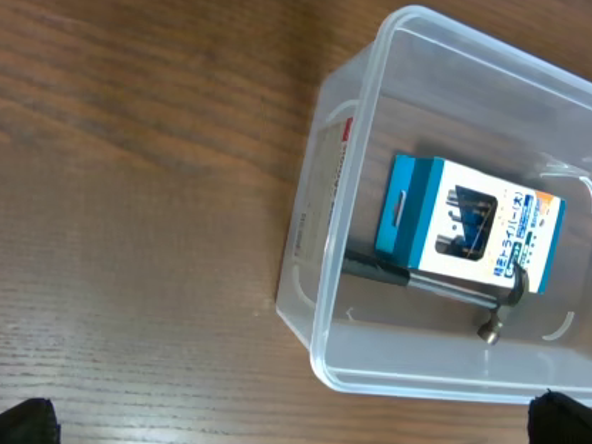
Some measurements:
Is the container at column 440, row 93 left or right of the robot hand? Right.
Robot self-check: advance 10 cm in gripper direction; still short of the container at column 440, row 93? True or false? True.
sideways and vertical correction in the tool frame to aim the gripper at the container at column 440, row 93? Right by 8.8 cm, up by 3.2 cm.
